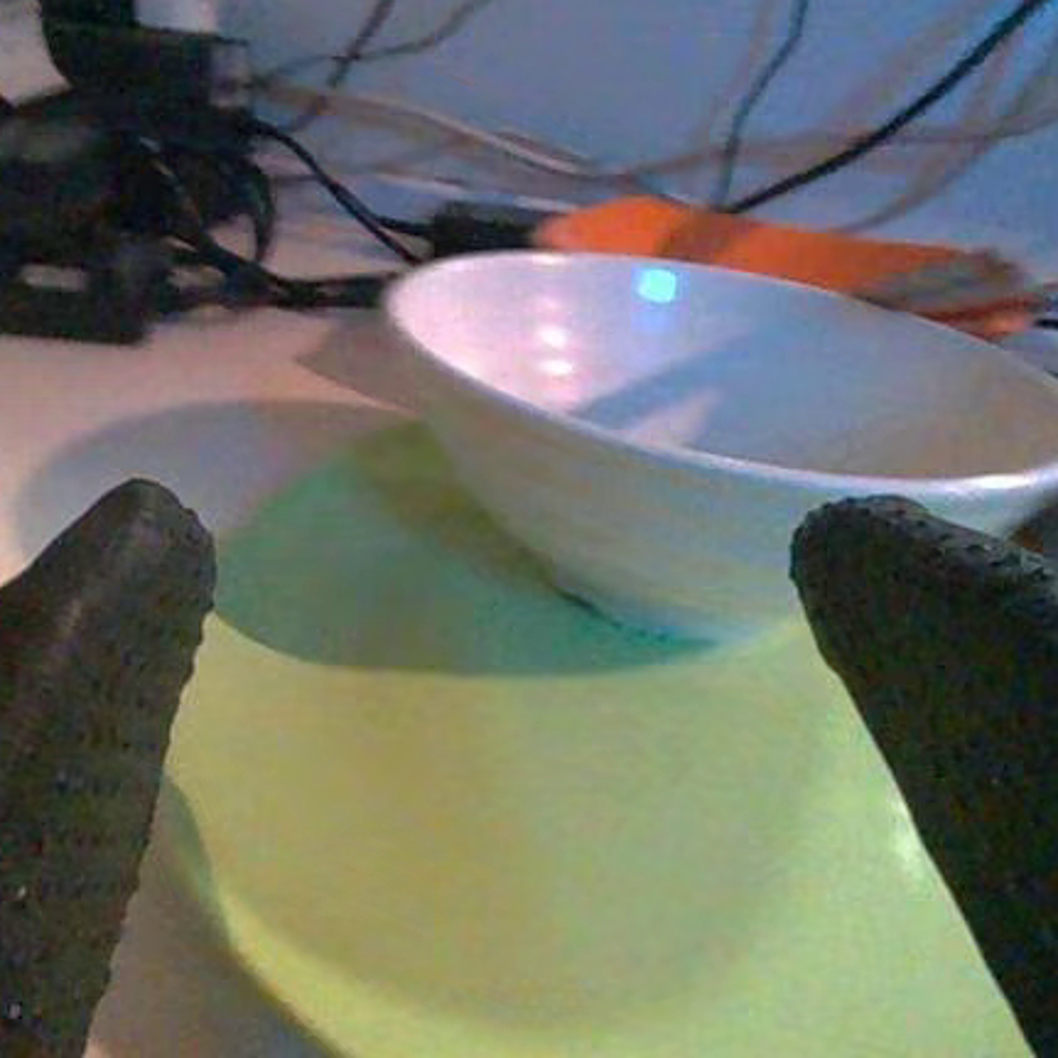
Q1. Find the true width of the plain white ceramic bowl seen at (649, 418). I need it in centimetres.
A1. approx. 11.9 centimetres

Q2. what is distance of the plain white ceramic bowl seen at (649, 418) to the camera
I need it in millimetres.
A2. approx. 284 millimetres

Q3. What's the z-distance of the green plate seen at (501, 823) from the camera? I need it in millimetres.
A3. approx. 177 millimetres

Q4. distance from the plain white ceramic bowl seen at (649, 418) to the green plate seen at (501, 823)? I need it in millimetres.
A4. approx. 143 millimetres

